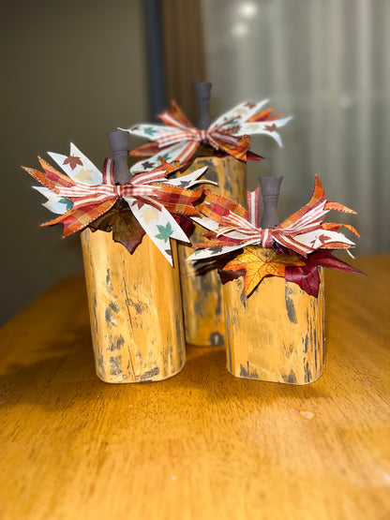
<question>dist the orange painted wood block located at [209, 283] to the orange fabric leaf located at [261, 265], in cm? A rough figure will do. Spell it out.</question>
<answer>Thirteen centimetres.</answer>
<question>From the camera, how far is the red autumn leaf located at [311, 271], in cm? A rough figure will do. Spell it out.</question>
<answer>Seventy-four centimetres.</answer>
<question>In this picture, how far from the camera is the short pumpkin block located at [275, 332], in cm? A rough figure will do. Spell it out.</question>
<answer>Seventy-six centimetres.</answer>
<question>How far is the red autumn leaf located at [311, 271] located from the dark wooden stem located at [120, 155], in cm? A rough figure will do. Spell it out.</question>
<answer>Twenty-two centimetres.</answer>
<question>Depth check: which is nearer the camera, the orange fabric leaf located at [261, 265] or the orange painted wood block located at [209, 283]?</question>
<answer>The orange fabric leaf.</answer>
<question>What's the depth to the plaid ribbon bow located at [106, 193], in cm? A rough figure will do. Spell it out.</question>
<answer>Seventy-six centimetres.</answer>
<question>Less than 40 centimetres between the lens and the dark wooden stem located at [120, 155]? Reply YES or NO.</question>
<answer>NO.</answer>
